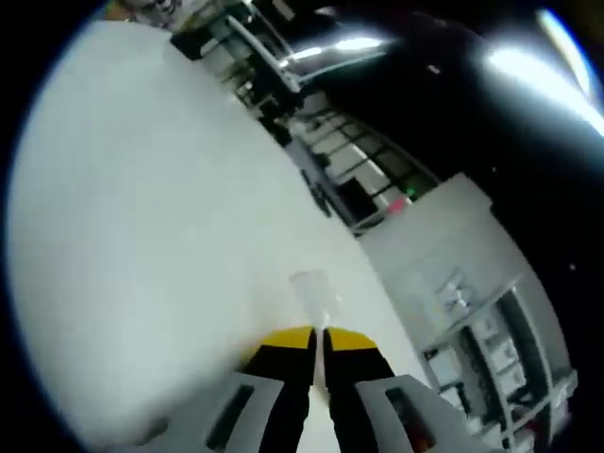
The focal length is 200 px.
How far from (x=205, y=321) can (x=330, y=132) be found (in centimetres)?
563.0

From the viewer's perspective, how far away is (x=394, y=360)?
1.022 feet

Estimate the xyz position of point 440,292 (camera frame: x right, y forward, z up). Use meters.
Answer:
(1.577, 2.084, -0.719)

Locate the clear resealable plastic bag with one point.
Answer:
(316, 294)

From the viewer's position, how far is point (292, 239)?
0.227m

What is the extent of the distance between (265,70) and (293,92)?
99mm

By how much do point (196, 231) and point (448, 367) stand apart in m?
2.320

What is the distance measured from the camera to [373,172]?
397.9cm

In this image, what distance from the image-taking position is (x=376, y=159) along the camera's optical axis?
4.039 meters

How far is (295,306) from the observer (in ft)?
0.495

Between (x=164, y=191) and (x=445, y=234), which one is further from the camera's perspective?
(x=445, y=234)

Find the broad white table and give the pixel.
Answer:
(142, 217)

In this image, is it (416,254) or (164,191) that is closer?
(164,191)

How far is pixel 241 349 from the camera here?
0.266 feet

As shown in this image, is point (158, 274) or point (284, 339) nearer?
point (158, 274)

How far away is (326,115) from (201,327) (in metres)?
6.063

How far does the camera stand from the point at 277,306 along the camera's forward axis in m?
0.130

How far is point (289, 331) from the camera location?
94 millimetres

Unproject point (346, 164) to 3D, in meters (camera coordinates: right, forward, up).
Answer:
(0.739, 4.337, 1.596)
